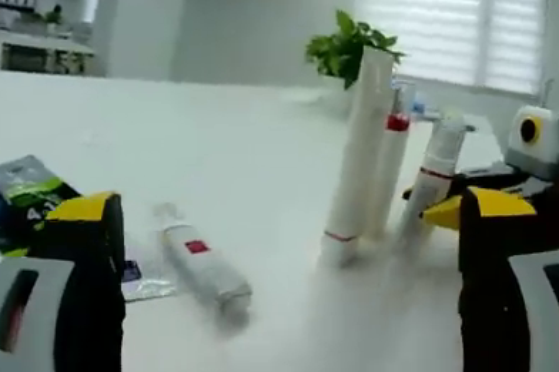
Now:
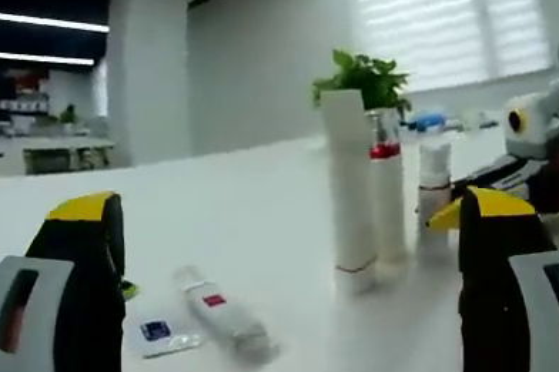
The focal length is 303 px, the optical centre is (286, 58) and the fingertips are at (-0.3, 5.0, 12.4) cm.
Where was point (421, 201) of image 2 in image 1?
[419, 184]
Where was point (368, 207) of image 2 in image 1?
[372, 178]
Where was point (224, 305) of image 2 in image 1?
[207, 254]
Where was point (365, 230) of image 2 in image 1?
[363, 200]
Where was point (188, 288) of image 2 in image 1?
[166, 228]
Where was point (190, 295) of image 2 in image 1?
[168, 236]
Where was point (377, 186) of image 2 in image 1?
[383, 158]
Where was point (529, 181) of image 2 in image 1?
[532, 198]
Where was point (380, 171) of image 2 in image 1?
[388, 143]
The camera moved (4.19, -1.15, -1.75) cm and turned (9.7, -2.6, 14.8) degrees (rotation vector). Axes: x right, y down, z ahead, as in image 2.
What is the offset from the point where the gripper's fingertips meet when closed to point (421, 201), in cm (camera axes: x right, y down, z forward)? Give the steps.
In image 1: (419, 184)
Lens distortion: significant, but it mostly cancels in the depth
With the camera's turn undone = (419, 184) rotated by (-9.7, 2.6, -14.8) degrees = (485, 207)
Disparity in x = 485 - 421 = 64 px
Pixels from centre = 485 - 286 = 199 px
Depth = (focal length * move right - pixels from centre * move ahead) / disparity = (303 * 4.19 - 199 * (-1.75)) / 64 = (1269.57 - (-348.25)) / 64 = 1617.82 / 64 = 25.3 cm
Right of the camera: about 13.2 cm
Down from the camera: about 14.1 cm
From the fingertips = (right, down, depth) - fingertips = (13.2, 14.1, 25.3) - (-0.3, 5.0, 12.4) = (13.5, 9.1, 12.9) cm
Between the fingers? no
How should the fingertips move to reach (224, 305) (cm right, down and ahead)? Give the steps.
In image 1: (207, 254)
Lens distortion: too large to triangulate
Depth: about 16.9 cm
Right of the camera: about -4.7 cm
Down from the camera: about 18.7 cm
From the fingertips = (right, down, depth) - fingertips = (-4.7, 18.7, 16.9) - (-0.3, 5.0, 12.4) = (-4.4, 13.7, 4.5) cm
Between the fingers? no
